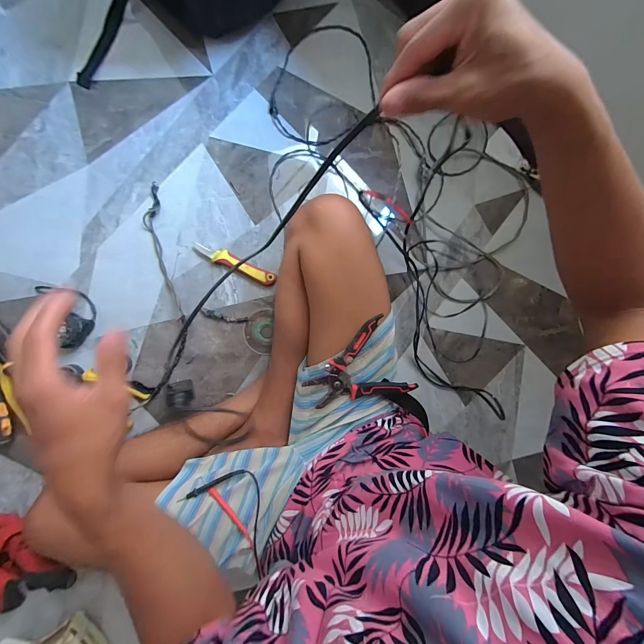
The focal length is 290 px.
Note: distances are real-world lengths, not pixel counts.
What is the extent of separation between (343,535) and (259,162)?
66.3 cm

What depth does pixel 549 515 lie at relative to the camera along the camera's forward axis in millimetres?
191

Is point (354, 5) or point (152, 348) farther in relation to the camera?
point (354, 5)

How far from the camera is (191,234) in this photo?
58.8 cm

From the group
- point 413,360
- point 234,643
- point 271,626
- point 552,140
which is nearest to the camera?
point 552,140

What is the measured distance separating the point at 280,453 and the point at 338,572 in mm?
192

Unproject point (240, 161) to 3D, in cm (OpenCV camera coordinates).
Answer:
(-16.9, -33.0, 60.6)

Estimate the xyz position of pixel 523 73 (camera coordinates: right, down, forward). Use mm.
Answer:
(133, -164, 194)

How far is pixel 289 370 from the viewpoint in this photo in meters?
0.480

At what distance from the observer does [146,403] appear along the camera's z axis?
554mm

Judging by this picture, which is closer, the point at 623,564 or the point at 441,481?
the point at 623,564

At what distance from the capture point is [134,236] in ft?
1.879

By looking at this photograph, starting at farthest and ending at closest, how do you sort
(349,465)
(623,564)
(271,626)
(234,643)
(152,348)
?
(152,348) → (349,465) → (271,626) → (234,643) → (623,564)

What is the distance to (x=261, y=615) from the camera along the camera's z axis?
0.299 meters

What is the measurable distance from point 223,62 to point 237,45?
0.048m

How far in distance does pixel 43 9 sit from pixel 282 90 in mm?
466

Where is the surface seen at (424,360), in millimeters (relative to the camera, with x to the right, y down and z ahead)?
(225, 84, 643)

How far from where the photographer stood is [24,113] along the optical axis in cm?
55.3

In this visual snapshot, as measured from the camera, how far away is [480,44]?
0.191m

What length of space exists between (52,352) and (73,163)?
54.5 centimetres

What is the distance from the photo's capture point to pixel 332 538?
381 millimetres

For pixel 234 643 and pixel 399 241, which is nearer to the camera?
pixel 234 643

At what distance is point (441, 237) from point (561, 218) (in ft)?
1.302
